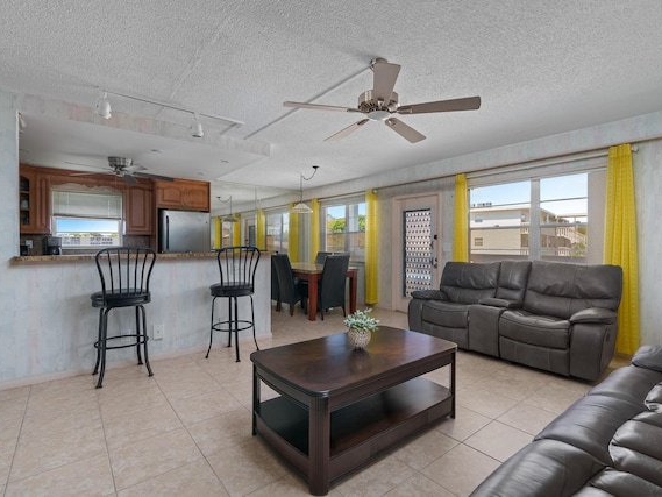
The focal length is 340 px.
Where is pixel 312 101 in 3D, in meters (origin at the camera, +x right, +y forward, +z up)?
(-0.16, 3.04, 1.32)

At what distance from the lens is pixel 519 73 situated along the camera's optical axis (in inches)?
99.3

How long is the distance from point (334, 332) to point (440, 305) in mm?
1462

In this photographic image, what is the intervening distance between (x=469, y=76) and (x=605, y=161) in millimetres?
2223

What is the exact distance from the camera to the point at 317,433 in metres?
1.61

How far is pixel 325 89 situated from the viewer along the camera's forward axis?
279 centimetres

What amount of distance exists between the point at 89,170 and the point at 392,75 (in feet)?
17.2

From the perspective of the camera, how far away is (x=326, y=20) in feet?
6.45

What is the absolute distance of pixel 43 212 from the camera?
201 inches

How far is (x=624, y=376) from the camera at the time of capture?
1.92m

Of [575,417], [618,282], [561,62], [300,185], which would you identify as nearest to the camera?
[575,417]

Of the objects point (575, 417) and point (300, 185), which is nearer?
point (575, 417)

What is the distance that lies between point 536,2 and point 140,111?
3.35 m

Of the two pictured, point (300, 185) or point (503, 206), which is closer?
point (503, 206)

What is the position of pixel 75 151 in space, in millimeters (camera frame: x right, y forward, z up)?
(-3145, 4235, 1190)

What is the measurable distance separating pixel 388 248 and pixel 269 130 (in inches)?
127

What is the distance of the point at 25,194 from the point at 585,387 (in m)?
7.33

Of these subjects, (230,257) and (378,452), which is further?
(230,257)

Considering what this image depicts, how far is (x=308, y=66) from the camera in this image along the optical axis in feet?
8.09

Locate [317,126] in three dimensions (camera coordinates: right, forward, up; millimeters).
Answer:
(-149, 3705, 1346)

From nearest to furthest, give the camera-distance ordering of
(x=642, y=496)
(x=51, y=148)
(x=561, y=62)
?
1. (x=642, y=496)
2. (x=561, y=62)
3. (x=51, y=148)

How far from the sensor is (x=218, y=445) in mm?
2028

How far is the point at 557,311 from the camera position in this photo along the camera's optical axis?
3431 millimetres
